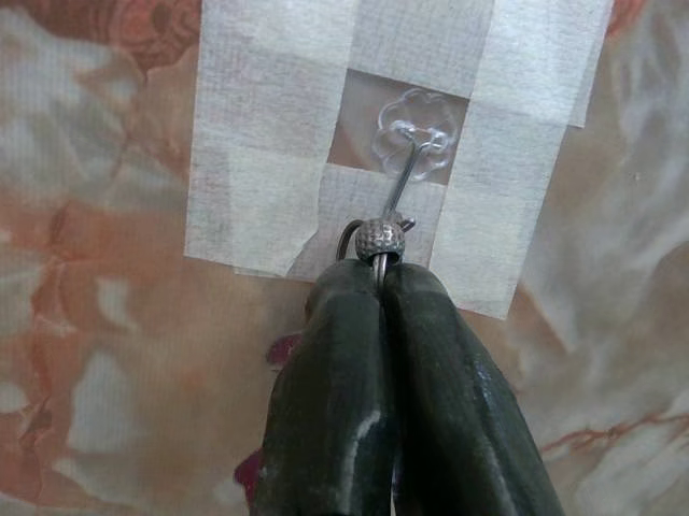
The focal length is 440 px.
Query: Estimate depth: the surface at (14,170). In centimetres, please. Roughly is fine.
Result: Approx. 10 centimeters
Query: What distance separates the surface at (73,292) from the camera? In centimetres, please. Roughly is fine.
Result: Approx. 12 centimeters
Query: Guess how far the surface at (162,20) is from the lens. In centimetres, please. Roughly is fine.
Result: Approx. 10 centimeters
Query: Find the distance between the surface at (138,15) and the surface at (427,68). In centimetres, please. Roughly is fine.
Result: Approx. 7 centimeters
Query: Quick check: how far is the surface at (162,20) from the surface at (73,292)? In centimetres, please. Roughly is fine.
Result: Approx. 7 centimeters
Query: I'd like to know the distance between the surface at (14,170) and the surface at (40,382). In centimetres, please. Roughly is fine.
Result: Approx. 6 centimeters
